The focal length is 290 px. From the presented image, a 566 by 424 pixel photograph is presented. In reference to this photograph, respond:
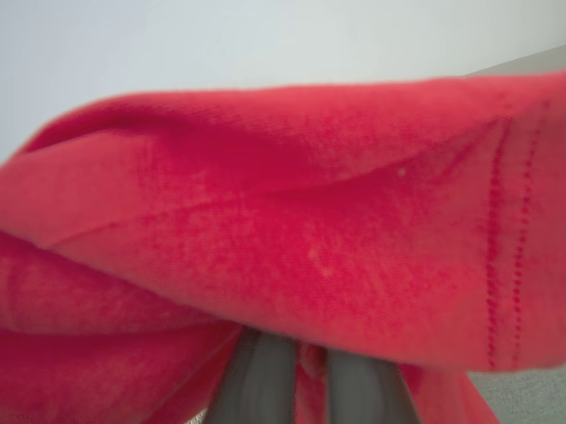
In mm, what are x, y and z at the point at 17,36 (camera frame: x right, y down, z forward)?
(-429, -283, 459)

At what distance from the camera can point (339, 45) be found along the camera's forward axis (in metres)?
0.556

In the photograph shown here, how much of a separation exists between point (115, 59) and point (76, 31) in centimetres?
6.6

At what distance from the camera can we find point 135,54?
50.7cm

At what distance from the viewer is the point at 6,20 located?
0.442 metres

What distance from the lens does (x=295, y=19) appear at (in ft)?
1.702

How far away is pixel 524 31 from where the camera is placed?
23.44 inches

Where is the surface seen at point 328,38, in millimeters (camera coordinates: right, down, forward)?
(87, -334, 545)

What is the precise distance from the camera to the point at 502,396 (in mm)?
187

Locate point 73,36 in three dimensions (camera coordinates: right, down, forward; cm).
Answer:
(-34.5, -29.0, 47.5)

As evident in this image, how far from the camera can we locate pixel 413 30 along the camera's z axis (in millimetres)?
560

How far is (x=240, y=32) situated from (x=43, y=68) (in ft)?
1.121

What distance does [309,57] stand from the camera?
0.559m

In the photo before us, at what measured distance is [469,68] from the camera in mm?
612
